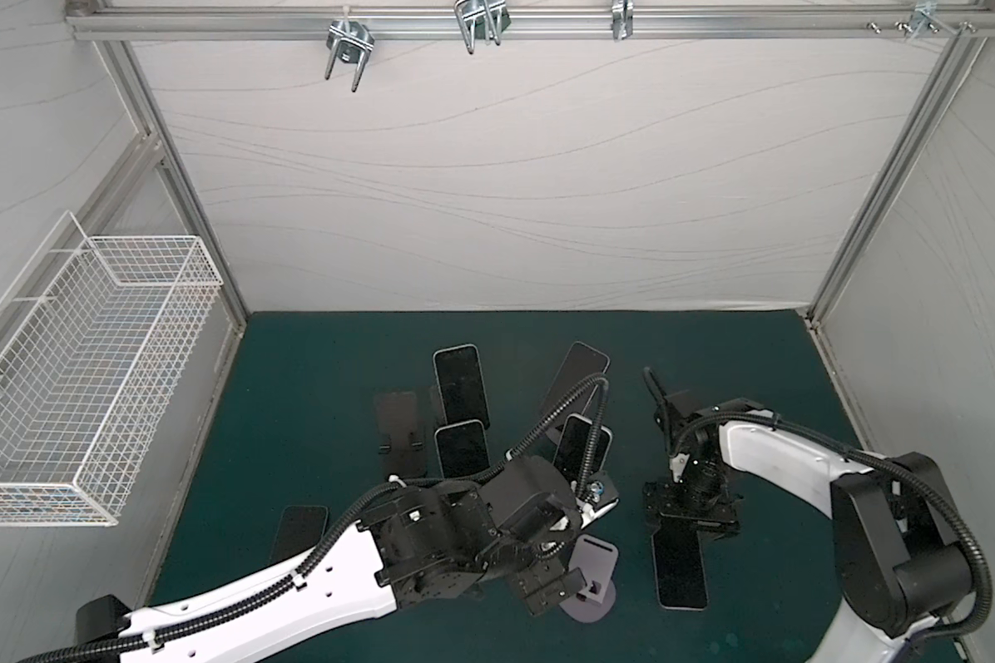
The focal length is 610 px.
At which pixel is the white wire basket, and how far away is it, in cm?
(52, 413), 69.4 cm
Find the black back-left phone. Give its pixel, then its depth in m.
(458, 369), 0.959 m
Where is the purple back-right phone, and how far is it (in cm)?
(584, 368), 100.3 cm
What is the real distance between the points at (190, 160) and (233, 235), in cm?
14.9
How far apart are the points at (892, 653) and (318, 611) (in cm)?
50.6
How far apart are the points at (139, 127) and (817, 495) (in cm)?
104.5
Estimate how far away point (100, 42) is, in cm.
83.4
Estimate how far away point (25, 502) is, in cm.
56.6
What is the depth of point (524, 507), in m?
0.491
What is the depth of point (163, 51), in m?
0.876
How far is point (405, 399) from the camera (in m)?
0.959
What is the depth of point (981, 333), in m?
0.858
